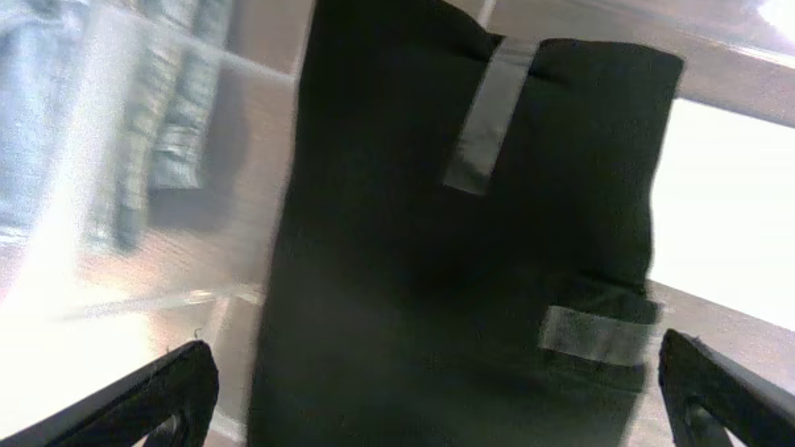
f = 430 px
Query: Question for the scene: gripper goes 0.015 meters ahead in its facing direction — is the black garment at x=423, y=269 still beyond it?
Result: yes
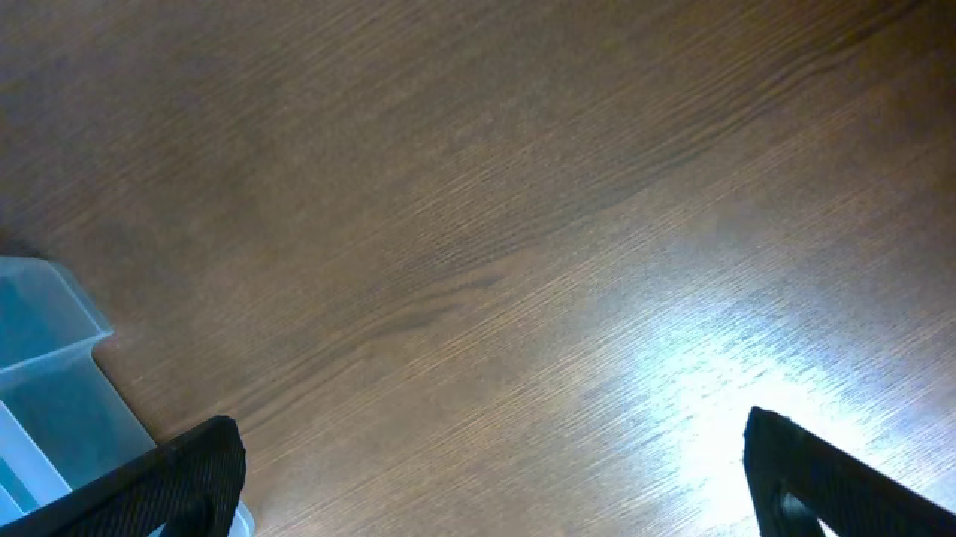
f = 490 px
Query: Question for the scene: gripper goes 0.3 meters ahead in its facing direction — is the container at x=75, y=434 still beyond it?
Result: no
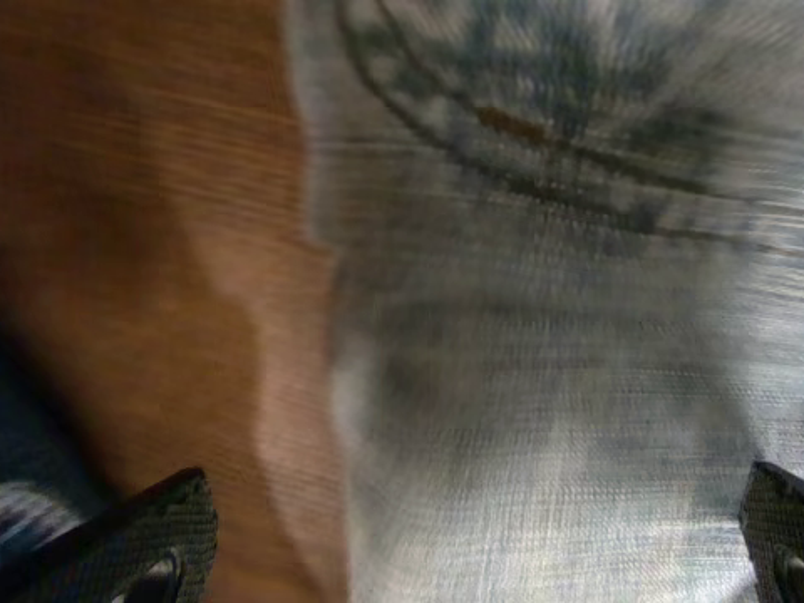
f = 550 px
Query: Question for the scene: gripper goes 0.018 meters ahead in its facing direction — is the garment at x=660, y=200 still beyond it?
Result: yes
